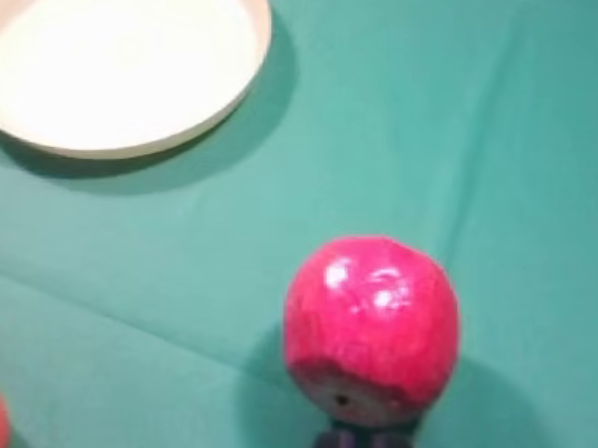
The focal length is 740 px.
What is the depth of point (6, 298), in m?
0.372
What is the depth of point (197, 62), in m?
0.447
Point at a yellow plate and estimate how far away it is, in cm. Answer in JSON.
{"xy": [111, 41], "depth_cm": 45.6}
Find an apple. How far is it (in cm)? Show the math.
Position in the image: (370, 327)
Opposite edges: (371, 237), (371, 427)
Size in pixels = 427 - 237 = 190 px
Real size ≈ 7.9 cm
Depth = focal length · real size / size in pixels = 740 · 7.9 / 190 = 30.8 cm
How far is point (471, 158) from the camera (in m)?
0.415
